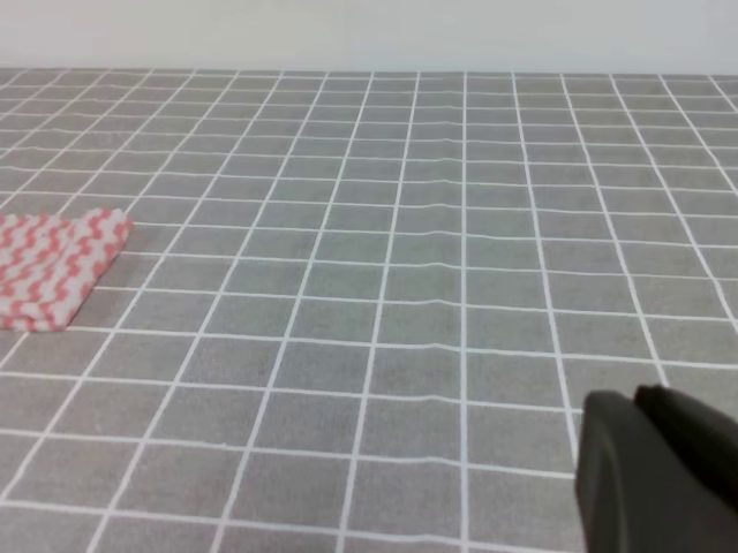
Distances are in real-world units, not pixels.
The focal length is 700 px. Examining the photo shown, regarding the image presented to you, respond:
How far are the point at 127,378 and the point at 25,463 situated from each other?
0.195ft

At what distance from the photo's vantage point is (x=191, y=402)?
0.32m

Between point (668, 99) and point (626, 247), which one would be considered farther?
point (668, 99)

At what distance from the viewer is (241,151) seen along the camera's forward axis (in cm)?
55.1

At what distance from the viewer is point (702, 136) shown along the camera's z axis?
1.822 feet

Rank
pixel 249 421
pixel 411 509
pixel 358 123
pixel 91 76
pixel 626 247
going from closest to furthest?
pixel 411 509 → pixel 249 421 → pixel 626 247 → pixel 358 123 → pixel 91 76

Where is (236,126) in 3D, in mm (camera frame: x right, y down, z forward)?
(-100, -143, 590)

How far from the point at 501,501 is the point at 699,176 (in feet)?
1.09

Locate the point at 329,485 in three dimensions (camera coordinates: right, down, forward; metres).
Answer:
(-0.011, 0.076, 0.283)

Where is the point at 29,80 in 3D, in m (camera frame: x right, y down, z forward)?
(-0.318, -0.211, 0.689)

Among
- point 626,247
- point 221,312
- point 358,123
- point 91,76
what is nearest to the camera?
point 221,312

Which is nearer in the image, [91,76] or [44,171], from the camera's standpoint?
[44,171]

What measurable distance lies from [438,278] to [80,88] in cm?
45.0

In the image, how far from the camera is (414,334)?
0.36 metres

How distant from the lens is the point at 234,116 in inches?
23.90

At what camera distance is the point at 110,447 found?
302 mm

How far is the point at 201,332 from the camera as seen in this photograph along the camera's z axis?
14.39 inches

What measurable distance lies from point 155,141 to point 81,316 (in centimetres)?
23.5

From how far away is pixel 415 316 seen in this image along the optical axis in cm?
37.3

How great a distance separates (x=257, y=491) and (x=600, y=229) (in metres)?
0.28

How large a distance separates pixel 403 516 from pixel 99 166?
383 millimetres

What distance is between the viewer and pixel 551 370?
337mm

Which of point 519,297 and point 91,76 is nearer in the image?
point 519,297
